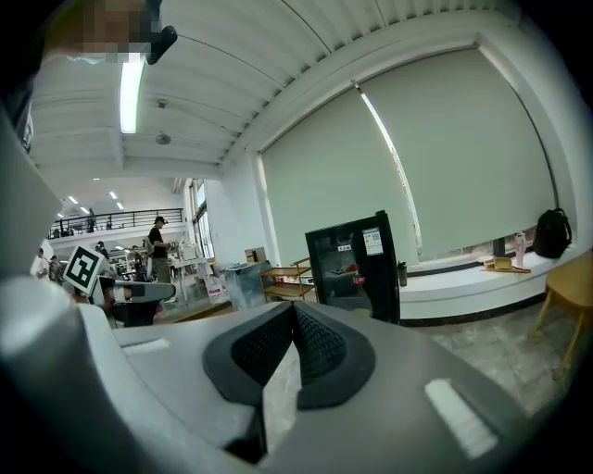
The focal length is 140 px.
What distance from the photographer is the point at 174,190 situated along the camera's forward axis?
527.5 cm

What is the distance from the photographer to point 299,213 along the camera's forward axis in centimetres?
180.3

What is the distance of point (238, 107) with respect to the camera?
4.680ft

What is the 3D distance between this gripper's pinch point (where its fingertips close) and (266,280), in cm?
180.1

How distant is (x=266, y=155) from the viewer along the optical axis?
81.05 inches

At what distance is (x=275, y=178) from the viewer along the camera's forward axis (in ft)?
6.53

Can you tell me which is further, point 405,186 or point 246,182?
point 246,182

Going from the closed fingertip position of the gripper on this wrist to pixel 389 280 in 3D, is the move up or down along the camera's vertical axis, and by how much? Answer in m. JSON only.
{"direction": "down", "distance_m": 0.139}

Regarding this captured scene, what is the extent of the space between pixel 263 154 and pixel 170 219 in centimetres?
575.6

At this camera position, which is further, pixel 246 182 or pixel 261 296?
pixel 246 182

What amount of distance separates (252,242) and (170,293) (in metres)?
2.07

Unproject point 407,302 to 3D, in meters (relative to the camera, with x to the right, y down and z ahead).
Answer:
(0.978, 0.596, 0.958)

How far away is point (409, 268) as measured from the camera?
44.36 inches

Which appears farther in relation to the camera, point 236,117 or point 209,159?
point 209,159

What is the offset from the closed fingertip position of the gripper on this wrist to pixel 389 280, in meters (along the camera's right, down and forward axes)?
(0.393, 0.135, 0.388)

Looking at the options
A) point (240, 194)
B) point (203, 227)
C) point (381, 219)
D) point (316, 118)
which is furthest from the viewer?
point (203, 227)

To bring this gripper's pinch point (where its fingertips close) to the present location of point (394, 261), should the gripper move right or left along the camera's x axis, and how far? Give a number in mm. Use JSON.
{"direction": "right", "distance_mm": 399}

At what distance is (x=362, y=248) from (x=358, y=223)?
0.11 metres

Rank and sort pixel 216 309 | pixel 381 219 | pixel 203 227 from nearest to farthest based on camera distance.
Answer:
pixel 381 219 → pixel 216 309 → pixel 203 227

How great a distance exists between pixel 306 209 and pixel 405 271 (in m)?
1.27

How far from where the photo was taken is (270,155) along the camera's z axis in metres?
2.01

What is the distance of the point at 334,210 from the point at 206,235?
15.169ft

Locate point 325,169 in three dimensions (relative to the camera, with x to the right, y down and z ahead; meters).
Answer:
(0.352, -0.737, 1.507)

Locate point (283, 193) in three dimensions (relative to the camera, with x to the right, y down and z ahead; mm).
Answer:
(-169, -570, 1941)

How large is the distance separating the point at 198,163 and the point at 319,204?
2459 millimetres

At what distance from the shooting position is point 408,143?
36.91 inches

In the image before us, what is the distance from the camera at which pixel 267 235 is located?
6.587 ft
